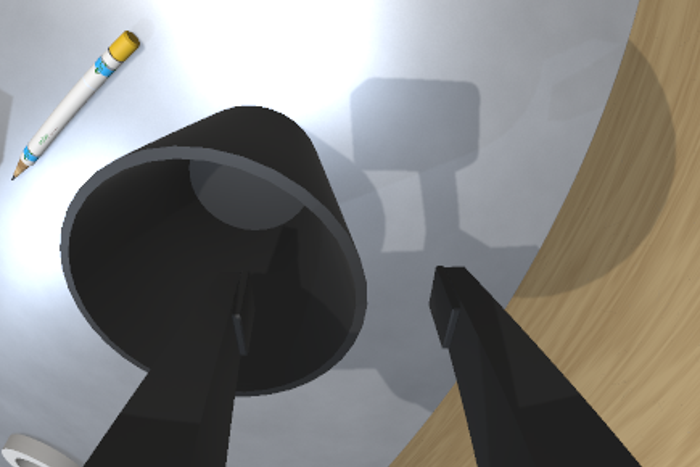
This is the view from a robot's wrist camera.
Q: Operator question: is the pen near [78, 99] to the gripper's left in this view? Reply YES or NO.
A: YES
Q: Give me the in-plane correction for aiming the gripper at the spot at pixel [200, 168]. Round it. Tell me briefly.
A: 6 centimetres to the left and 1 centimetre up, roughly.
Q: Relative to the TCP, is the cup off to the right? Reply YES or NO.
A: NO
